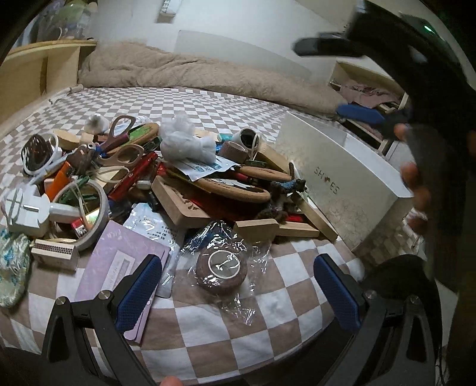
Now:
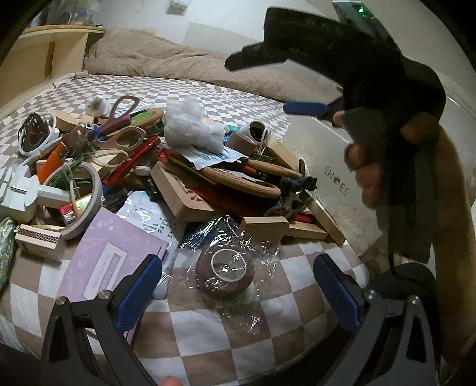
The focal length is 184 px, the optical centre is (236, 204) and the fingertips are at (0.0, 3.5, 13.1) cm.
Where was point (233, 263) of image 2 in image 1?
[227, 262]
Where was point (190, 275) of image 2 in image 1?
[191, 275]
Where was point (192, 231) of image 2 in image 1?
[190, 237]
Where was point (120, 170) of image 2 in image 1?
[123, 185]
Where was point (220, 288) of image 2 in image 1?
[217, 285]
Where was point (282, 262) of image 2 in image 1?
[275, 260]
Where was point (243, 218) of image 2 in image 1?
[235, 222]
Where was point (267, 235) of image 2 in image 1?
[259, 236]
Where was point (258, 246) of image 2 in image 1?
[249, 247]
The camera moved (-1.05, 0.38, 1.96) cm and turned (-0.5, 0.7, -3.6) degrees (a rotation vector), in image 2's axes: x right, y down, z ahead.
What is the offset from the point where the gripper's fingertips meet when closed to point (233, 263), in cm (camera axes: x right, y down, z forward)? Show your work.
Same point in image 1: (227, 262)
Lens distortion: small
Corrected for the turn = (227, 262) rotated by (0.5, -0.7, 3.6) degrees = (221, 260)
Disparity in x = 221 - 233 = -12 px
Pixels from centre = 221 - 236 = -15 px
Depth = (focal length * move right - pixels from centre * move ahead) / disparity = (184 * (-1.05) - (-15) * 1.96) / (-12) = (-193.2 - (-29.4)) / (-12) = -163.8 / (-12) = 13.7 cm
Right of the camera ≈ -0.2 cm
Down from the camera ≈ 4.6 cm
Offset = (right, down, depth) - fingertips = (-0.2, 4.6, 13.7) - (0.0, 3.5, 13.1) = (-0.2, 1.1, 0.6) cm
Is that point where the fingertips would close? maybe
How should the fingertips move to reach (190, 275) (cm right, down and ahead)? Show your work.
Same point in image 1: (191, 275)
Lens distortion: small
Corrected for the turn = (191, 275) rotated by (0.5, -0.7, 3.6) degrees = (184, 270)
Disparity in x = 184 - 190 = -6 px, too small to triangulate
Depth ≈ 14.3 cm
Right of the camera ≈ -3.8 cm
Down from the camera ≈ 6.0 cm
Offset = (right, down, depth) - fingertips = (-3.8, 6.0, 14.3) - (0.0, 3.5, 13.1) = (-3.8, 2.5, 1.2) cm
Is that point where the fingertips would close? no
